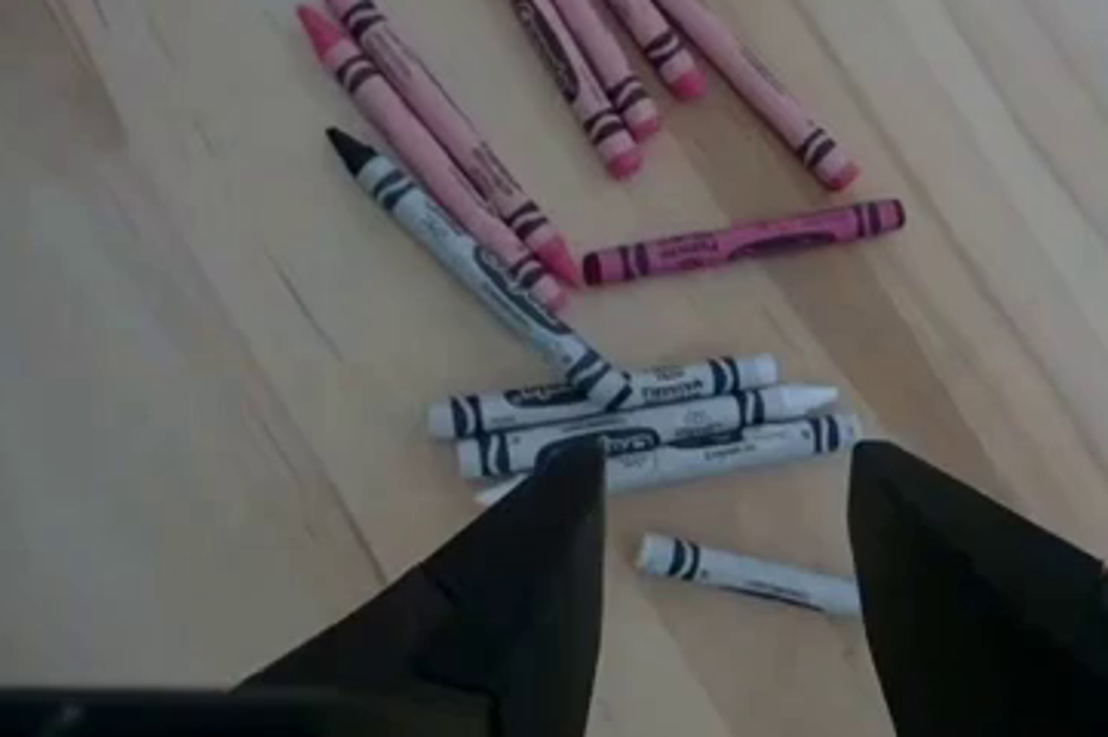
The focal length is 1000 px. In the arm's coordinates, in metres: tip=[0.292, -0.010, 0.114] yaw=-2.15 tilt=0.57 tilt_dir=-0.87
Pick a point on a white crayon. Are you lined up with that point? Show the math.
White crayon: pixel (649, 428)
Spot straight below the gripper: (591, 472)
Error right in the picture ≈ 0.012 m
Error up in the picture ≈ 0.010 m
Picture right, in the arm's axes = (cos(yaw), sin(yaw)) = (cos(-2.15), sin(-2.15)) = (-0.547, -0.837)
Picture up, in the arm's axes = (-sin(yaw), cos(yaw)) = (0.837, -0.547)
Move = error right * picture right + error up * picture up = 0.012 * (-0.547, -0.837) + 0.010 * (0.837, -0.547) = (0.002, -0.016) m
New position = tip + move = (0.292, -0.010) + (0.002, -0.016) = (0.294, -0.026) m
Distance to move = sqrt(0.002^2 + (-0.016)^2) = 0.016 m
Lined up (within 0.02 m)? 0.016 < 0.02, so yes
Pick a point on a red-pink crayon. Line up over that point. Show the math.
Red-pink crayon: pixel (821, 155)
Spot straight below the gripper: (591, 472)
Error right in the picture ≈ 0.056 m
Error up in the picture ≈ 0.079 m
Picture right, in the arm's axes = (cos(yaw), sin(yaw)) = (cos(-2.15), sin(-2.15)) = (-0.547, -0.837)
Picture up, in the arm's axes = (-sin(yaw), cos(yaw)) = (0.837, -0.547)
Move = error right * picture right + error up * picture up = 0.056 * (-0.547, -0.837) + 0.079 * (0.837, -0.547) = (0.035, -0.090) m
New position = tip + move = (0.292, -0.010) + (0.035, -0.090) = (0.327, -0.100) m
Distance to move = sqrt(0.035^2 + (-0.090)^2) = 0.097 m
Lined up before the move (within 0.02 m)? 0.097 >= 0.02, so no
